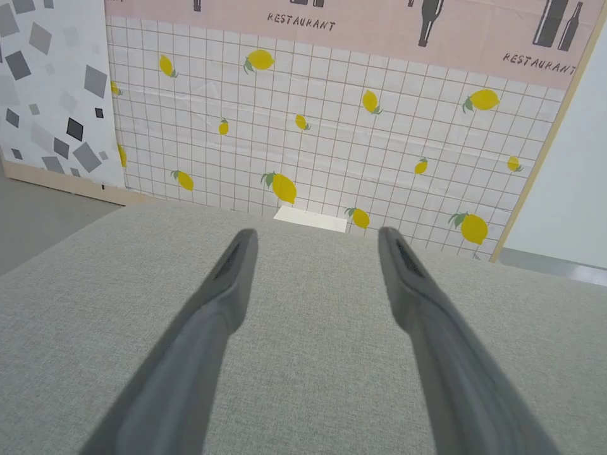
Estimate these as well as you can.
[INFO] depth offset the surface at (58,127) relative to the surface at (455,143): 21.0 cm
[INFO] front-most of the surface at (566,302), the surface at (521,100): the surface at (566,302)
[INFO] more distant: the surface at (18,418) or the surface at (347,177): the surface at (347,177)
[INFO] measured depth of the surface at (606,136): 88.8 cm
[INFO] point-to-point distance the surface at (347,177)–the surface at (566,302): 63.0 cm
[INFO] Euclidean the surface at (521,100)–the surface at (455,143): 18.0 cm
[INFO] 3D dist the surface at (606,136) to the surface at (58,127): 177.4 cm
